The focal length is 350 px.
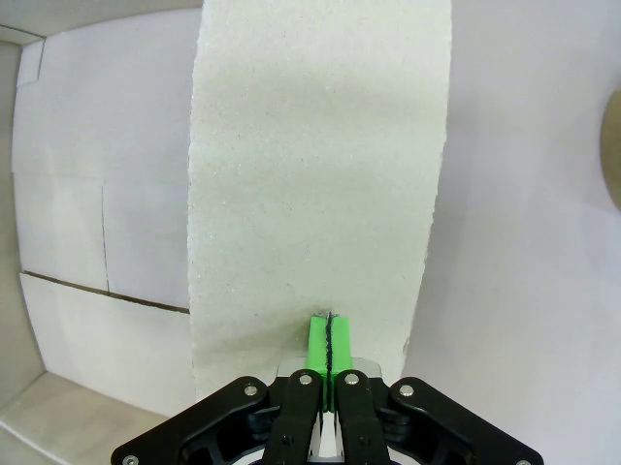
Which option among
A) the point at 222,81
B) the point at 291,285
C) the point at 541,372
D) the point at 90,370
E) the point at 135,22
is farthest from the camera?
the point at 90,370

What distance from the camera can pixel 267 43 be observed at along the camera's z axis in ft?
0.359

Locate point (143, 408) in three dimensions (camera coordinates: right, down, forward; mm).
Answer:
(-163, 162, 288)

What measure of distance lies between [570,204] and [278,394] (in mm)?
231

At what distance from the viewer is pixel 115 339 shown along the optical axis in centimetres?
26.9

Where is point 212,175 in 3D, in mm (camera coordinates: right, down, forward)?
(-36, -24, 124)

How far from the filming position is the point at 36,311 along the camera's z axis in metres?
0.276

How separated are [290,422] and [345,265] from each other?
0.220 feet

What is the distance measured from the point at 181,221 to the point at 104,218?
7.1 centimetres

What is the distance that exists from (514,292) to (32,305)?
1.427 feet

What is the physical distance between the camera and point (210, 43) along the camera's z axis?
110 millimetres

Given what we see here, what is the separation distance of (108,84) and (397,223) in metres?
0.230

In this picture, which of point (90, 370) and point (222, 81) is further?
point (90, 370)

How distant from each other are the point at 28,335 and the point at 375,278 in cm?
36.2

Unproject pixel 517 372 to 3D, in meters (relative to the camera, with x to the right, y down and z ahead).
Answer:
(0.167, 0.106, 0.238)

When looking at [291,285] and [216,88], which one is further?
[291,285]

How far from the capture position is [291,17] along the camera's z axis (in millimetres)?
107

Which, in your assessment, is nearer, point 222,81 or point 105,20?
point 222,81

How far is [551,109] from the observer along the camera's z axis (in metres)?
0.187

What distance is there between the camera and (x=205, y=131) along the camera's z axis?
0.120 meters

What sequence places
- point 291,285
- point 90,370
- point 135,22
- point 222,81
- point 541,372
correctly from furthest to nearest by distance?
point 90,370 > point 541,372 > point 135,22 > point 291,285 > point 222,81

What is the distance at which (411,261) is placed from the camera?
134 mm

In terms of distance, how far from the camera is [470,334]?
0.767 ft
